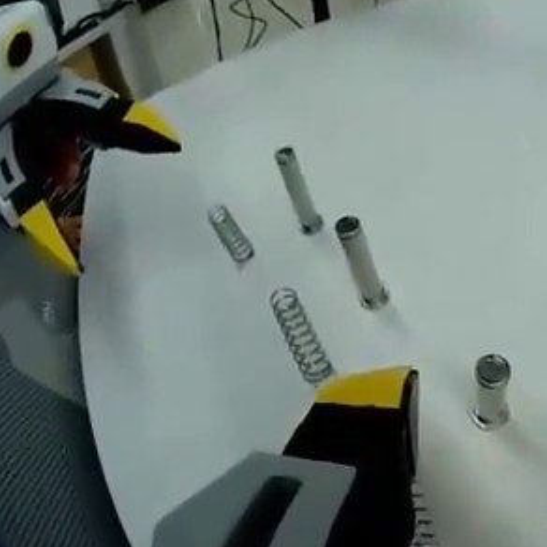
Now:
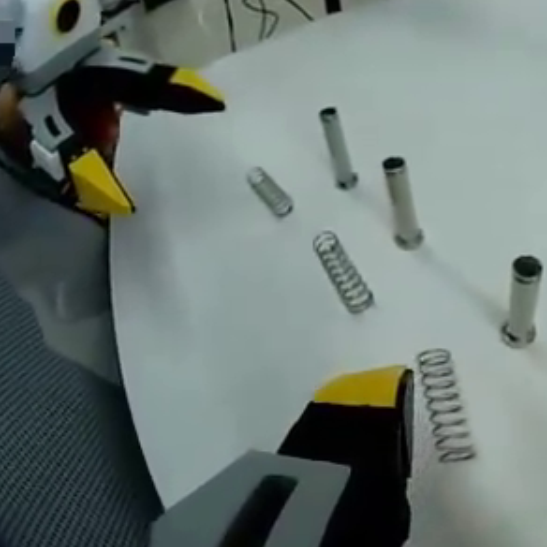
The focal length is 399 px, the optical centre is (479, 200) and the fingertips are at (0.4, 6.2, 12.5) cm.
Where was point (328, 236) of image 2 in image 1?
[287, 293]
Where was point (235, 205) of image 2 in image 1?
[196, 244]
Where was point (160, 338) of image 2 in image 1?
[123, 380]
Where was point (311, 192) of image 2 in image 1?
[274, 236]
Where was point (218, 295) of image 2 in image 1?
[176, 346]
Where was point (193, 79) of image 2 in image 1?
[147, 117]
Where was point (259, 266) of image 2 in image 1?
[217, 319]
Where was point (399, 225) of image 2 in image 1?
[361, 285]
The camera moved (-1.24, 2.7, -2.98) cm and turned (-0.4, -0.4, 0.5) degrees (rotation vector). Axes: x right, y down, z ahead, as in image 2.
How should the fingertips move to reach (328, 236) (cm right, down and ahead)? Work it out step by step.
Same point in image 1: (287, 293)
Lens distortion: too large to triangulate
Estimated depth ≈ 22.5 cm
Right of the camera ≈ -9.0 cm
Down from the camera ≈ 2.2 cm
Offset = (right, down, depth) - fingertips = (-9.0, 2.2, 22.5) - (0.4, 6.2, 12.5) = (-9.4, -4.0, 10.0) cm
If I closed now, would that point be between the fingertips? no
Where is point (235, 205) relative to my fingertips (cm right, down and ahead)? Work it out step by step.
Same point in image 1: (196, 244)
Lens distortion: too large to triangulate
Estimated depth ≈ 25.4 cm
Right of the camera ≈ -18.1 cm
Down from the camera ≈ 0.3 cm
Offset = (right, down, depth) - fingertips = (-18.1, 0.3, 25.4) - (0.4, 6.2, 12.5) = (-18.5, -5.9, 12.9) cm
If I closed now, would that point be between the fingertips? no
